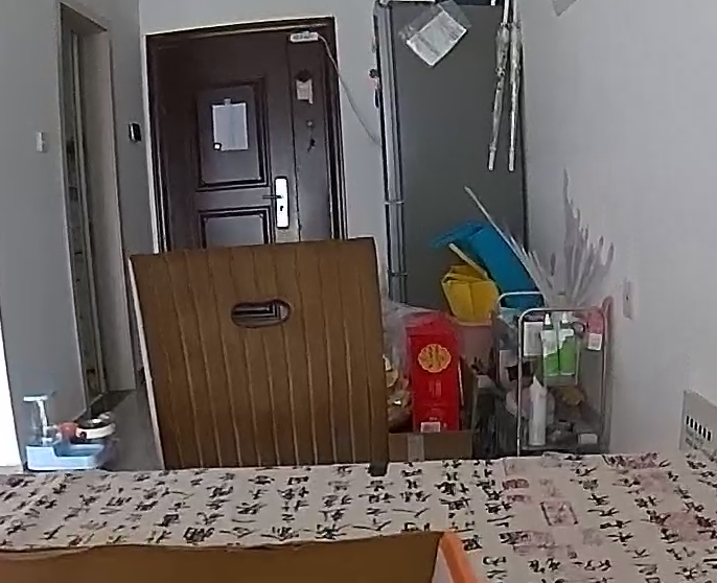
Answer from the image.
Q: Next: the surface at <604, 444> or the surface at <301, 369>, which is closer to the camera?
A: The surface at <301, 369>, it seems.
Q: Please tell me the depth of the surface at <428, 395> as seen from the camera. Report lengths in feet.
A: That's 6.1 feet.
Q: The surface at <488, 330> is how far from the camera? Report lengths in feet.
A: It's about 8.1 feet away.
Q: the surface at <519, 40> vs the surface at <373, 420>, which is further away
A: I'd go with the surface at <519, 40>.
